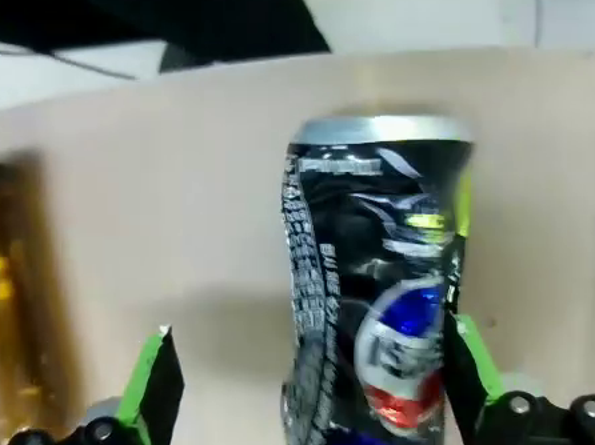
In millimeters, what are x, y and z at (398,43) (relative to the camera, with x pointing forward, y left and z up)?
(896, -198, 352)

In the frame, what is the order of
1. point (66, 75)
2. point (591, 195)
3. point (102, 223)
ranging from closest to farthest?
point (591, 195)
point (102, 223)
point (66, 75)

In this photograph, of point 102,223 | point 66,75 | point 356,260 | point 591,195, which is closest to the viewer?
point 356,260

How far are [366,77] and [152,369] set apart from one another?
0.374 ft

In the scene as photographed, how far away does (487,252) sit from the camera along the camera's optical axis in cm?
16.0

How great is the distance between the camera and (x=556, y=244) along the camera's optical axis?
0.509ft

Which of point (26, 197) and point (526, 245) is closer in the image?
point (526, 245)

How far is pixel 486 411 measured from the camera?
3.81 inches

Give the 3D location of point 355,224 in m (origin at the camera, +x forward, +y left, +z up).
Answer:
(0.122, -0.015, -0.001)

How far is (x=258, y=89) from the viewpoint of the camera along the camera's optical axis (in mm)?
165

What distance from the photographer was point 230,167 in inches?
6.73

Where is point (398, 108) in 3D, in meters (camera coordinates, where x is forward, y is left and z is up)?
(0.158, -0.034, 0.038)

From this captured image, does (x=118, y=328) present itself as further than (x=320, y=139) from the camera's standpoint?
Yes

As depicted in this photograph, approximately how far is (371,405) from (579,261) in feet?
0.306

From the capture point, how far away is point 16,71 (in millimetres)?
1137

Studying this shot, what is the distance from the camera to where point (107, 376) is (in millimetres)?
194

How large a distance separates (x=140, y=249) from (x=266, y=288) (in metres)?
0.051

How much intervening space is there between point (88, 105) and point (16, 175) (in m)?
0.045

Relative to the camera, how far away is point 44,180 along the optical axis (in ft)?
0.608

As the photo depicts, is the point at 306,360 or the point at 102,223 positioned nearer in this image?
the point at 306,360

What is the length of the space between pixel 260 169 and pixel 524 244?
0.097 meters

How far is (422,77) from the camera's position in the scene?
6.13 inches

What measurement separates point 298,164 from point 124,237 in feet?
0.295
